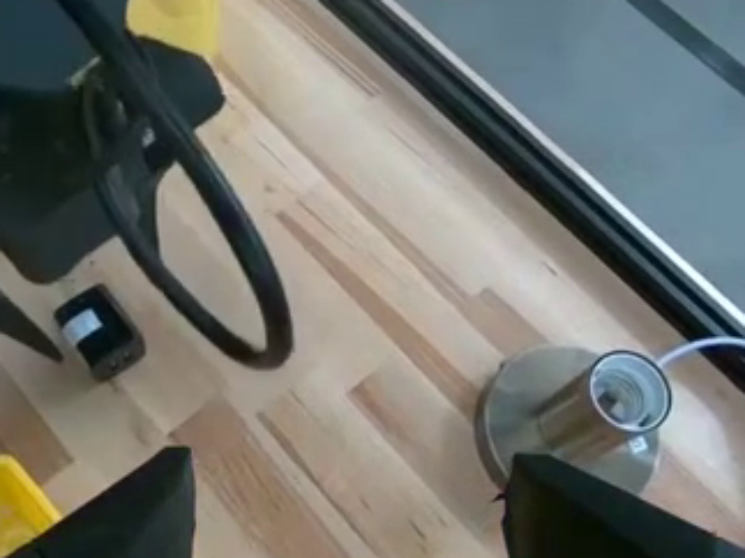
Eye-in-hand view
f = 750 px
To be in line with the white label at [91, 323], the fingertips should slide 109 mm left.
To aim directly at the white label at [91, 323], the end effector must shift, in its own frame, down.
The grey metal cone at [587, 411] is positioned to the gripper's right.
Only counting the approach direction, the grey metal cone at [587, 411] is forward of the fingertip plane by 232 mm.
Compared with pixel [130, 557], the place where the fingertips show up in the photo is higher.
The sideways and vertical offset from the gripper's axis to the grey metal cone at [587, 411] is 134 mm right and 99 mm down.
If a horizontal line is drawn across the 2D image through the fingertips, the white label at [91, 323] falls above it.
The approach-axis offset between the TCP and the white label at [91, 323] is 262 mm.
